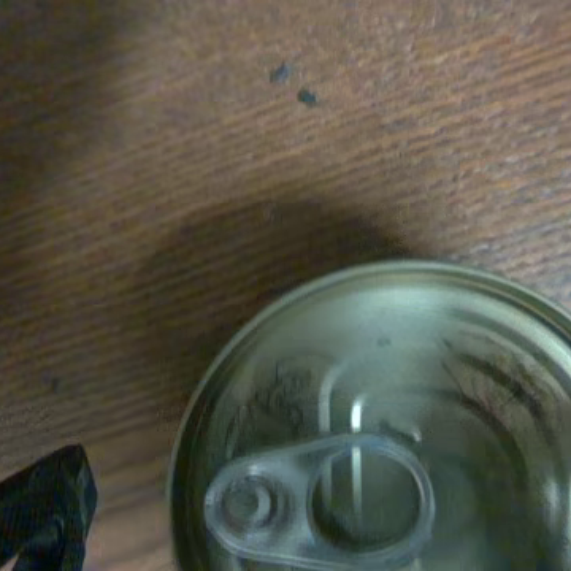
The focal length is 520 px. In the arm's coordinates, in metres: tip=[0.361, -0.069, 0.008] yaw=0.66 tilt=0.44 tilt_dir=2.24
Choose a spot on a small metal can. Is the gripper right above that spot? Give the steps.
Small metal can: at (416, 435)
Where the gripper would land: (352, 472)
Error right in the picture ≈ 0.011 m
Error up in the picture ≈ 0.011 m
Picture right, in the arm's axes = (cos(yaw), sin(yaw)) = (cos(0.66), sin(0.66)) = (0.790, 0.613)
Picture up, in the arm's axes = (-sin(yaw), cos(yaw)) = (-0.613, 0.790)
Move = error right · picture right + error up · picture up = 0.011 · (0.790, 0.613) + 0.011 · (-0.613, 0.790) = (0.002, 0.015) m
Target = tip + move = (0.361, -0.069) + (0.002, 0.015) = (0.363, -0.054) m
Distance to move = √(0.002² + 0.015²) = 0.015 m
Lined up (within 0.02 m)? 0.015 < 0.02, so yes
